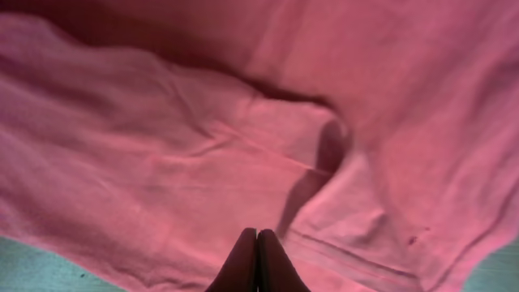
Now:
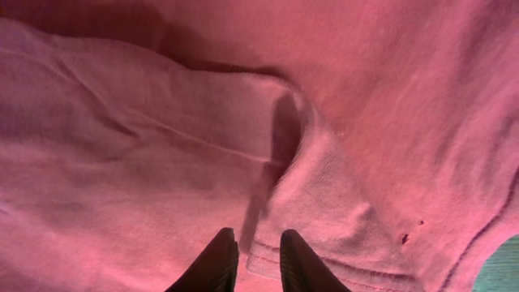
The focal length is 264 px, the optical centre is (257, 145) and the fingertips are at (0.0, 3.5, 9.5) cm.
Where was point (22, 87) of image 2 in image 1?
[136, 95]
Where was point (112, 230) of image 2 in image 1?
[183, 211]
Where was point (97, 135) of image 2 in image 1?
[185, 136]
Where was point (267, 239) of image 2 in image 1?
[300, 228]
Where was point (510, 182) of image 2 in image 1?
[501, 203]
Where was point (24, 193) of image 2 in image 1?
[122, 174]
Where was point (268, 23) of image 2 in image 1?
[326, 65]
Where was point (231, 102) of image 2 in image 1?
[292, 123]
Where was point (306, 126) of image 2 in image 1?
[347, 150]
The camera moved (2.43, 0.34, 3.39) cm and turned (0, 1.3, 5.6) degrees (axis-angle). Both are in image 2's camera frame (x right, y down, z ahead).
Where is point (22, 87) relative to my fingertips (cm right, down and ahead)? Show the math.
Match in image 1: (136, 95)
Lens distortion: small
Corrected for the turn = (136, 95) rotated by (0, -1.3, -5.6) degrees = (124, 107)
Shift in x = 124 - 22 = 102 px
Pixels from centre = 124 - 257 = -133 px
Depth = (focal length * move right - pixels from centre * move ahead) / shift = (264 * 2.43 - (-133) * 3.39) / 102 = (641.52 - (-450.87)) / 102 = 1092.39 / 102 = 10.7 cm
Right of the camera = (x - centre x) * depth / focal length = (22 - 257) * 10.7 / 264 = -9.5 cm
Down from the camera = (y - centre y) * depth / focal length = (87 - 145) * 10.7 / 264 = -2.4 cm
Offset = (right, down, depth) - fingertips = (-9.5, -2.4, 10.7) - (0.0, 3.5, 9.5) = (-9.5, -5.9, 1.2) cm
Would closing now pinch that exact spot? no
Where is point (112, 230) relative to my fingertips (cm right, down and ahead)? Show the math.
Match in image 1: (183, 211)
Lens distortion: small
Corrected for the turn = (183, 211) rotated by (0, -1.3, -5.6) degrees = (183, 219)
Shift in x = 183 - 112 = 71 px
Pixels from centre = 183 - 257 = -74 px
Depth = (focal length * move right - pixels from centre * move ahead) / shift = (264 * 2.43 - (-74) * 3.39) / 71 = (641.52 - (-250.86)) / 71 = 892.38 / 71 = 12.6 cm
Right of the camera = (x - centre x) * depth / focal length = (112 - 257) * 12.6 / 264 = -6.9 cm
Down from the camera = (y - centre y) * depth / focal length = (230 - 145) * 12.6 / 264 = 4.1 cm
Offset = (right, down, depth) - fingertips = (-6.9, 4.1, 12.6) - (0.0, 3.5, 9.5) = (-6.9, 0.6, 3.1) cm
Would closing now pinch that exact spot? no
